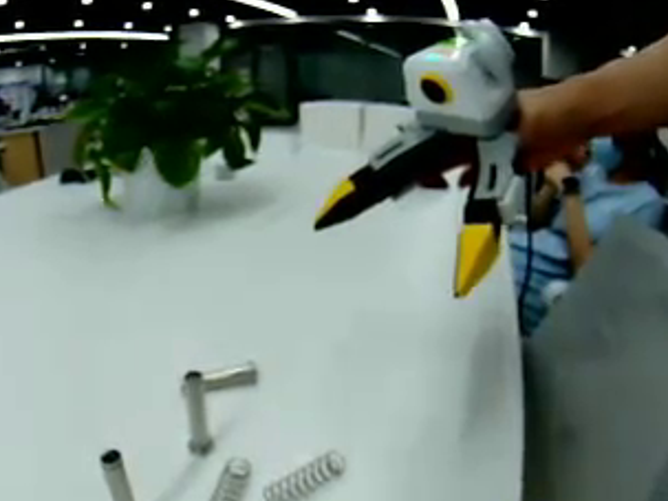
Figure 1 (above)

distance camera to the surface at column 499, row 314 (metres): 0.484
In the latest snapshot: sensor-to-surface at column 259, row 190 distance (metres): 0.948
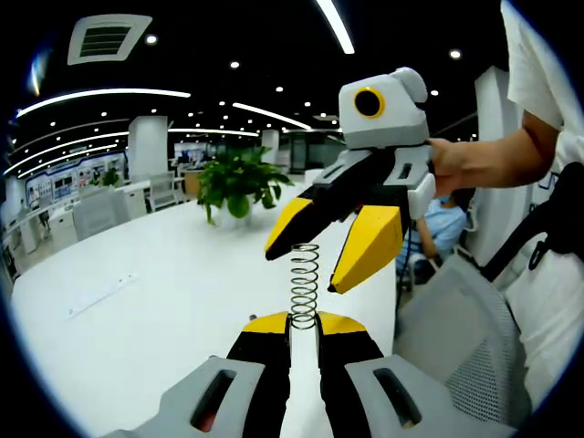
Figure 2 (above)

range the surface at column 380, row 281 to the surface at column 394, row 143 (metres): 0.361
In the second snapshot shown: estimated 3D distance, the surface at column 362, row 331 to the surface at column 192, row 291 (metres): 0.392
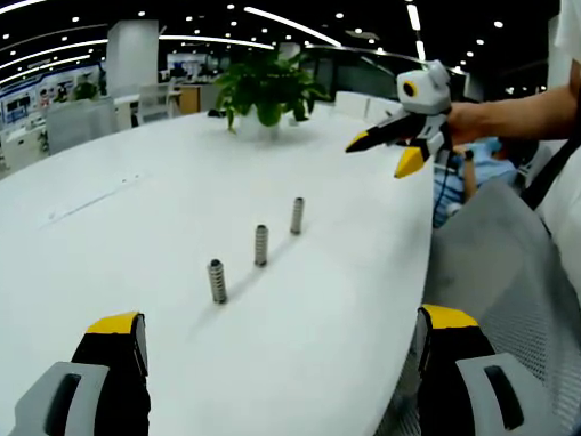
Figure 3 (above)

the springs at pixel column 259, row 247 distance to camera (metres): 0.284
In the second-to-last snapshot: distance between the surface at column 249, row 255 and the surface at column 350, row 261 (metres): 0.473
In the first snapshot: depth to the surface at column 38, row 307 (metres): 0.435
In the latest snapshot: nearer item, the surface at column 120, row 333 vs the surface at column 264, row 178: surface at column 120, row 333
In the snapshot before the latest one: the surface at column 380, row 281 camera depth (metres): 0.413
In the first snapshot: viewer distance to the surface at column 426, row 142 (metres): 0.372
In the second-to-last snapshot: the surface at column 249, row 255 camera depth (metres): 0.524
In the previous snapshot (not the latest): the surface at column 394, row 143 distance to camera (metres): 0.137
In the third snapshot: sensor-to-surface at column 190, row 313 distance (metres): 0.229
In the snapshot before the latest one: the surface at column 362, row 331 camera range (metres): 0.077
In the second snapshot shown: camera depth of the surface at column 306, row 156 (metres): 5.382
